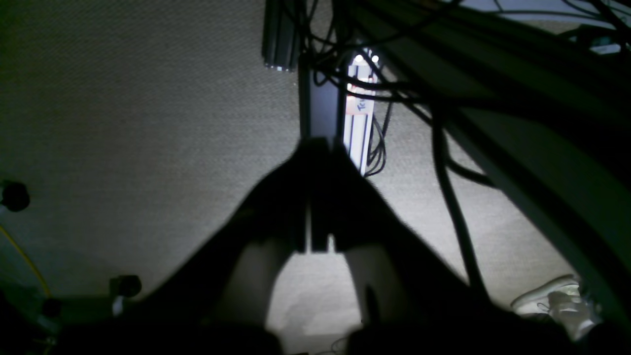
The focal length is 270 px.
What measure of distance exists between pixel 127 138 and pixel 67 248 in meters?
0.570

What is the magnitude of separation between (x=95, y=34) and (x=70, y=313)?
4.255ft

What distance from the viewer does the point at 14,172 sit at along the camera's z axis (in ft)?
2.266

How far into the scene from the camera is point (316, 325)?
4.329 ft

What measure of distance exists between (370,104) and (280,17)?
238 millimetres

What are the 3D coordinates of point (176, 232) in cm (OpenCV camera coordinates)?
(-47.0, 17.0, 86.9)

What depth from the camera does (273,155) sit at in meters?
0.698

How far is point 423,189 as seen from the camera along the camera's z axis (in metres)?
0.807

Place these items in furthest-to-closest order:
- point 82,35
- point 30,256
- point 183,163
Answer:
1. point 30,256
2. point 183,163
3. point 82,35

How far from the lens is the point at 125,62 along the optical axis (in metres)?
0.541

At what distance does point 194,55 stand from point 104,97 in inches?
9.20

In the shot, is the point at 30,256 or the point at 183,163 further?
the point at 30,256

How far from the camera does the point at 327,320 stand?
128.7cm

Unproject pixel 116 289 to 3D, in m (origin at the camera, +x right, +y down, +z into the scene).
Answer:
(-0.741, 0.396, 0.959)

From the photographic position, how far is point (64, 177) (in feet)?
2.330

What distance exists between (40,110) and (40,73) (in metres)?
0.093

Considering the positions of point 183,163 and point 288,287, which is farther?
point 288,287

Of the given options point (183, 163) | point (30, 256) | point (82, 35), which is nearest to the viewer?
point (82, 35)

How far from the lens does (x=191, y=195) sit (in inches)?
30.34

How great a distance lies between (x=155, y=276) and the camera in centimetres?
102.2

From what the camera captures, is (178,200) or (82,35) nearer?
(82,35)

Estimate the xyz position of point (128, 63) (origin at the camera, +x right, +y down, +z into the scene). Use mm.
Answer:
(-392, -238, 542)

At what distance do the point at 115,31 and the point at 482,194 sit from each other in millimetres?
1023
